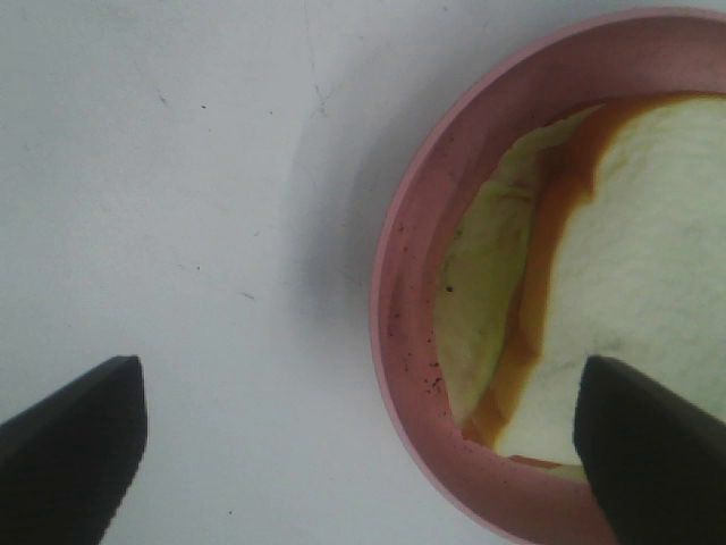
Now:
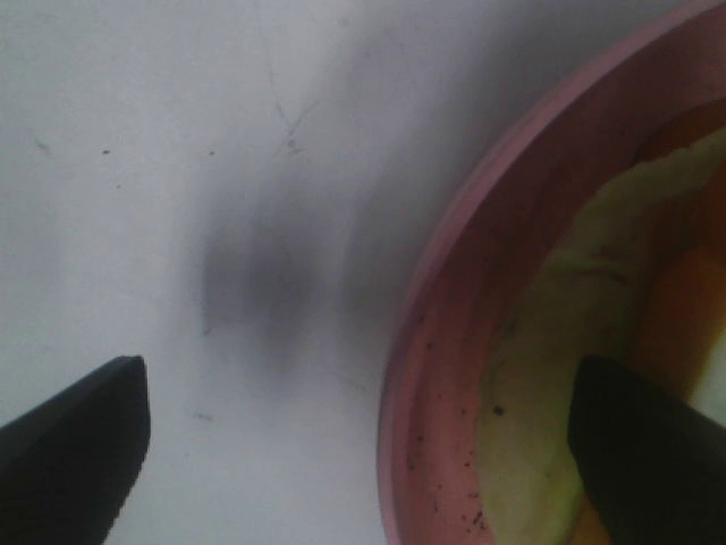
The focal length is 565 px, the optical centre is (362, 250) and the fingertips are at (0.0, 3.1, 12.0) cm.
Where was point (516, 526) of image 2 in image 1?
[460, 369]
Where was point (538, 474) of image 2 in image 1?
[474, 332]
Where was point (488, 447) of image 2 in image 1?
[442, 314]
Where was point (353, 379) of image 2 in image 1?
[354, 276]
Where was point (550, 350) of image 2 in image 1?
[482, 247]
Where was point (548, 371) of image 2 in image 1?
[481, 261]
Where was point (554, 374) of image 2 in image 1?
[485, 262]
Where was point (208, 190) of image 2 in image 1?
[266, 137]
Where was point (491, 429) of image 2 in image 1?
[445, 301]
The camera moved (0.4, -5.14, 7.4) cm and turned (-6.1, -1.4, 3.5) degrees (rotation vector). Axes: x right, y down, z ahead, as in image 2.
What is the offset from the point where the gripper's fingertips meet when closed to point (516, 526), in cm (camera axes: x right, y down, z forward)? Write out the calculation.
Match in image 1: (460, 369)
Lens distortion: small
Corrected for the turn = (460, 369) rotated by (6.1, 1.4, -3.5) degrees = (478, 301)
Shift in y = 301 - 526 = -225 px
Pixels from centre = 301 - 250 = 51 px
Depth = (focal length * move down - pixels from centre * move ahead) / shift = (565 * (-5.14) - 51 * 7.4) / (-225) = (-2904.1 - 377.4) / (-225) = -3281.5 / (-225) = 14.6 cm
Right of the camera ~ 3.9 cm
Down from the camera ~ 7.0 cm
From the fingertips = (right, down, depth) - fingertips = (3.9, 7.0, 14.6) - (0.0, 3.1, 12.0) = (3.9, 3.9, 2.6) cm
If I closed now, would that point be between the fingertips? no
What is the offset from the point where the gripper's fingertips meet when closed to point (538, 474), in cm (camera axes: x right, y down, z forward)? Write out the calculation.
Match in image 1: (474, 332)
Lens distortion: small
Corrected for the turn = (474, 332) rotated by (6.1, 1.4, -3.5) degrees = (490, 264)
Shift in y = 264 - 474 = -210 px
Pixels from centre = 264 - 250 = 14 px
Depth = (focal length * move down - pixels from centre * move ahead) / shift = (565 * (-5.14) - 14 * 7.4) / (-210) = (-2904.1 - 103.6) / (-210) = -3007.7 / (-210) = 14.3 cm
Right of the camera = (x - centre x) * depth / focal length = (538 - 362) * 14.3 / 565 = 4.5 cm
Down from the camera = (y - centre y) * depth / focal length = (474 - 250) * 14.3 / 565 = 5.7 cm
From the fingertips = (right, down, depth) - fingertips = (4.5, 5.7, 14.3) - (0.0, 3.1, 12.0) = (4.5, 2.6, 2.3) cm
If I closed now, would that point be between the fingertips? no
